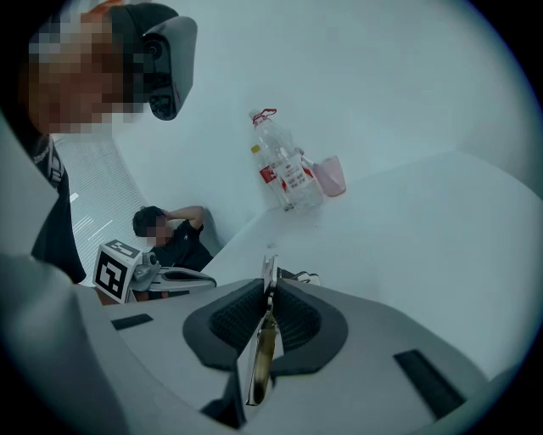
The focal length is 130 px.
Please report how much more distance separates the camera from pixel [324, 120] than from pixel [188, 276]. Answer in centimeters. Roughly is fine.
~8 centimeters.

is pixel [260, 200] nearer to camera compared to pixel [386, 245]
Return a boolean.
False

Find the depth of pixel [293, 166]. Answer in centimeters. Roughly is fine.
~30 centimeters.

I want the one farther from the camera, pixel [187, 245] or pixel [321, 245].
Pixel [187, 245].

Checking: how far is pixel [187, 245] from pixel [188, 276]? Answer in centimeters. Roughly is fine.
~74 centimeters.

